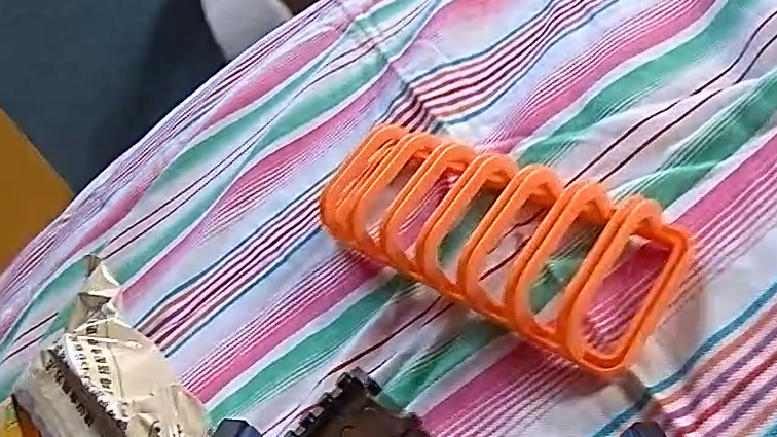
How wide is the orange clip strip at (441, 165), for grasping purposes?
[A] 10.7 centimeters
[B] 5.0 centimeters
[C] 22.8 centimeters
-> B
Distance of the orange clip strip at (441, 165) from the lens?
[A] 13.2 centimeters
[B] 21.8 centimeters
[C] 36.0 centimeters
[D] 8.0 centimeters
-> B
